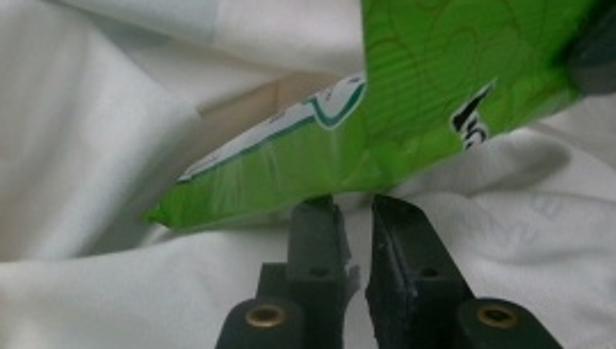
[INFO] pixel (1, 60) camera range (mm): 170
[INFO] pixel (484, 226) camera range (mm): 137
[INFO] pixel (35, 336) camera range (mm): 146
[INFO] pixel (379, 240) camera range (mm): 96
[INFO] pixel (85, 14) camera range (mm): 190
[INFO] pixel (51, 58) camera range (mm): 186
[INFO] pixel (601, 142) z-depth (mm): 207
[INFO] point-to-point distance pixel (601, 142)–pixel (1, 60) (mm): 231
